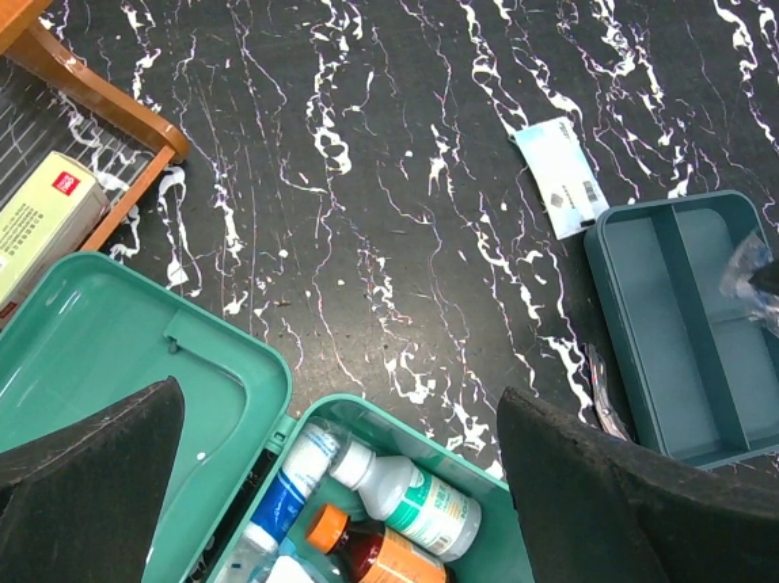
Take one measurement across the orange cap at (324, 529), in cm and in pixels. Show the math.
Real size ≈ 2.8 cm
Edges: (313, 547), (339, 508)
Size in the image = √((339 − 313)² + (547 − 508)²) = 47 px
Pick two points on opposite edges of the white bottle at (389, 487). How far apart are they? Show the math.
Real size ≈ 10.0 cm
Edges: (342, 457), (473, 540)
Size in the image = √((473 − 342)² + (540 − 457)²) = 155 px
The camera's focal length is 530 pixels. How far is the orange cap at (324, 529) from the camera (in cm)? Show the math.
Depth = focal length × real size ÷ size in the image = 530 × 2.8 ÷ 47 = 31.6 cm
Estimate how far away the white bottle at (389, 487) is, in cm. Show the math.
Depth = focal length × real size ÷ size in the image = 530 × 10.0 ÷ 155 = 34.2 cm
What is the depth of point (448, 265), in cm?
42.4
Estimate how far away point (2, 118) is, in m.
0.387
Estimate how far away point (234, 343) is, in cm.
28.9
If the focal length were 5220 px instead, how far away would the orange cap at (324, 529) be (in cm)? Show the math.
Depth = focal length × real size ÷ size in the image = 5220 × 2.8 ÷ 47 = 311.0 cm
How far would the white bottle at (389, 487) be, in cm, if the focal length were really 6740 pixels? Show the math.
Depth = focal length × real size ÷ size in the image = 6740 × 10.0 ÷ 155 = 434.8 cm
